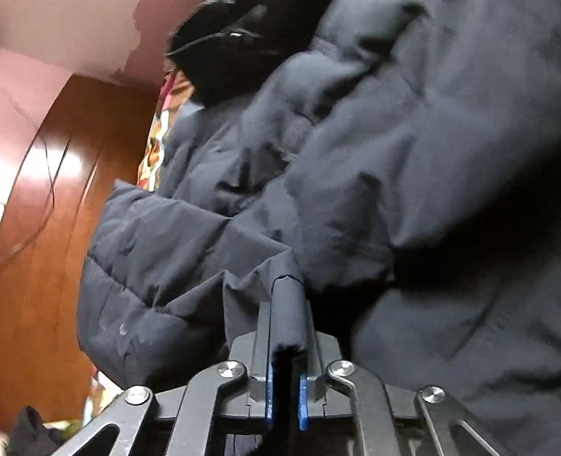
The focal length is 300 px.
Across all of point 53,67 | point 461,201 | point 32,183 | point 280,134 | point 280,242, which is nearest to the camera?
point 461,201

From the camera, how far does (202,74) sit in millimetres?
321

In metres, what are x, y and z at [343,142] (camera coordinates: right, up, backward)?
(0.034, 0.046, -0.155)

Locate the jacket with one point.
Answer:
[446,148]

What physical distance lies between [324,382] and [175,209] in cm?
18.0

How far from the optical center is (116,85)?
47.78 inches

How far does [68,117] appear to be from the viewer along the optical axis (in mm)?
987

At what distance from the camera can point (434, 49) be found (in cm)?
12.0

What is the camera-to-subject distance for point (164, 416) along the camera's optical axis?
6.2 centimetres

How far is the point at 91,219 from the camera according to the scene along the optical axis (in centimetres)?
92.4

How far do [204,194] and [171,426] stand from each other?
20.5 cm

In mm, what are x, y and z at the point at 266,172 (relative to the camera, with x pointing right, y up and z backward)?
(-11, 41, -220)

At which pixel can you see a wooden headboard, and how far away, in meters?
(47,207), 0.828 meters

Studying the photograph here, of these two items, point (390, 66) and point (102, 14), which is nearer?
point (390, 66)

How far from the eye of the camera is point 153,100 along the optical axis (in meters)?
1.314

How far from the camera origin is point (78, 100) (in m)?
1.044

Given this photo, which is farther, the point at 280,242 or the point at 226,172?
the point at 226,172

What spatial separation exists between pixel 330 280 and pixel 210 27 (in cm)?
33.0

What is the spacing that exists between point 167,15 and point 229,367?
137.3cm
